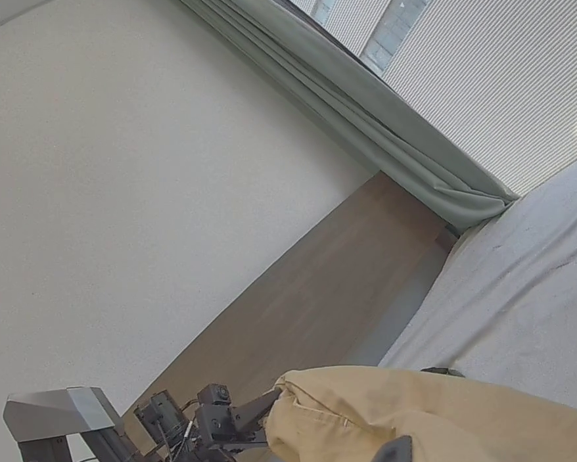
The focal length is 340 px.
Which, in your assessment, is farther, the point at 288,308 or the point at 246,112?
the point at 246,112

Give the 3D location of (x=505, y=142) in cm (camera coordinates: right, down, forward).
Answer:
(79.4, -35.7, 109.5)

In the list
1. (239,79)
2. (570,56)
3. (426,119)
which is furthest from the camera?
(239,79)

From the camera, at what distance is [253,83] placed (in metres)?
1.653

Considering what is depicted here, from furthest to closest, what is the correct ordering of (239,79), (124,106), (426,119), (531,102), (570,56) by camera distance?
1. (239,79)
2. (124,106)
3. (426,119)
4. (531,102)
5. (570,56)

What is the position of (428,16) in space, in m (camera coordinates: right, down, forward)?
(0.459, -0.813, 1.086)

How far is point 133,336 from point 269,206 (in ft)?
2.151

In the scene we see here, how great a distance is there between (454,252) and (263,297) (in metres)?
0.768

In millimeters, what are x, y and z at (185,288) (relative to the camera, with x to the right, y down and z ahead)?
(-343, 180, 1150)

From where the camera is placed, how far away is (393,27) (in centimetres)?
121.3

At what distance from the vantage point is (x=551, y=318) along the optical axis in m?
0.424

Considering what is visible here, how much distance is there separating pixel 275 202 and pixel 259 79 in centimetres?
70.9

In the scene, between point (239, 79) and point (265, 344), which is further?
point (239, 79)

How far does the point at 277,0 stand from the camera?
153.9 cm

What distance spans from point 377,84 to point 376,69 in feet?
0.532

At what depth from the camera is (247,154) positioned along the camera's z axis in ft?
4.752

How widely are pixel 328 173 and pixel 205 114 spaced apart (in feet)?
1.955

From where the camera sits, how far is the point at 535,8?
797 millimetres

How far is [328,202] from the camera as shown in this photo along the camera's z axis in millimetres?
1419

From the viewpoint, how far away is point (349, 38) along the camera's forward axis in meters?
1.385

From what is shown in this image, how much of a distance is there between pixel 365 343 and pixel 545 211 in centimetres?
72.8

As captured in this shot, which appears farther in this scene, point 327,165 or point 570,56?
point 327,165

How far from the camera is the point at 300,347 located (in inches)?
41.54
